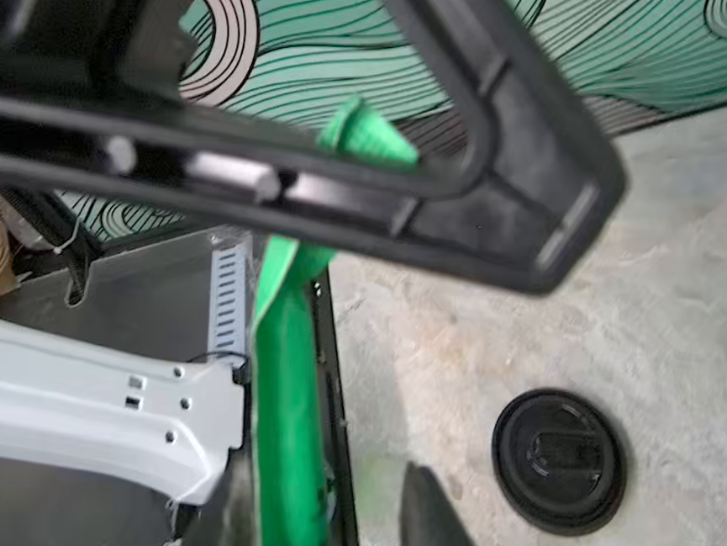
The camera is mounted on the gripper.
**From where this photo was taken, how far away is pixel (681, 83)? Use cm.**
Somewhere near 61.7 cm.

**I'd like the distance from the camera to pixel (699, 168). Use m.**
Roughly 0.552 m from the viewpoint.

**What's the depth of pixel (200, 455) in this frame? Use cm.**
32.4 cm.

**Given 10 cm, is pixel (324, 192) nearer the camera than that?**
yes

